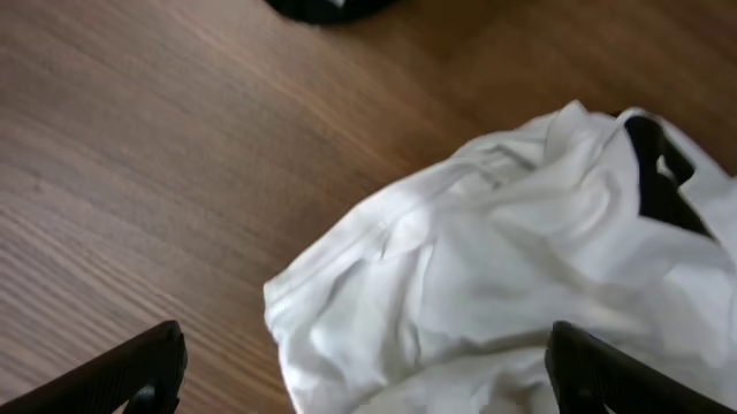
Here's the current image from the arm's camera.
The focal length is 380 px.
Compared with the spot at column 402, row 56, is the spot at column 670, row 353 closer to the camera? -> no
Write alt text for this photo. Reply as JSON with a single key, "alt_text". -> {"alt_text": "A crumpled white cloth with a black patch lies on a brown surface, with two dark gripper fingers at the bottom of the view."}
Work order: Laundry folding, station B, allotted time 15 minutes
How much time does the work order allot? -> 15 minutes
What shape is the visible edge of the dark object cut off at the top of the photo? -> Its visible edge is curved, like part of a rounded outline.
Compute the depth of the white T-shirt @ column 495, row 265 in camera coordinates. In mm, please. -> about 196 mm
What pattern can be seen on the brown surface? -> It has a streaky, wood-like grain running diagonally.
